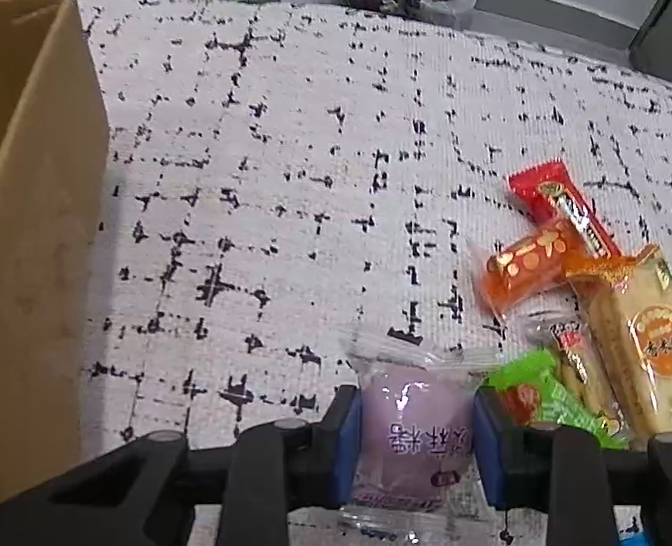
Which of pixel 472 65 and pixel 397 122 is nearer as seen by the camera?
pixel 397 122

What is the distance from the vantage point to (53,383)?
15.9cm

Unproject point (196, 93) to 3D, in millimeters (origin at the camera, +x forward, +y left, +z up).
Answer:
(292, 76, 94)

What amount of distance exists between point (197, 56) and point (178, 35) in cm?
2.4

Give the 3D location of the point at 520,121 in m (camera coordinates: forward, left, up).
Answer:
(0.301, -0.101, 0.085)

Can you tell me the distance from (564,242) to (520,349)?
50 millimetres

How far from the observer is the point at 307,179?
0.27 metres

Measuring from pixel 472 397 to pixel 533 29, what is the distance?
53.80 inches

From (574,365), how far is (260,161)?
0.551 ft

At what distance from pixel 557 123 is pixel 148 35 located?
24.3 cm

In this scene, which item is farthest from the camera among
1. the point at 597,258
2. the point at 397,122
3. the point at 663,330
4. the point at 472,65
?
the point at 472,65

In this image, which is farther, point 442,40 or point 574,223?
point 442,40

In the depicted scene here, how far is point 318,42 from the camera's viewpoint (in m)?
0.31

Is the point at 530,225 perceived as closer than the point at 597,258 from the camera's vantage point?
No

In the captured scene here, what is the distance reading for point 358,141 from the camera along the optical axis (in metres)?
0.28

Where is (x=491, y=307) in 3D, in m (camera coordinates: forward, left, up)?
(0.234, -0.065, -0.015)

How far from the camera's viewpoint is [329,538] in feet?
0.60

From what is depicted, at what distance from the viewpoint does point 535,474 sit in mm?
95

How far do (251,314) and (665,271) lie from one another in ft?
0.57

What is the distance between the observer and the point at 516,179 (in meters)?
0.27

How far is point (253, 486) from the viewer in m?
0.08

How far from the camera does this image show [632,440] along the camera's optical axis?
0.659ft

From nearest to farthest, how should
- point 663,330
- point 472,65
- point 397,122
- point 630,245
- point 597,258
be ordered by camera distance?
point 663,330
point 597,258
point 630,245
point 397,122
point 472,65
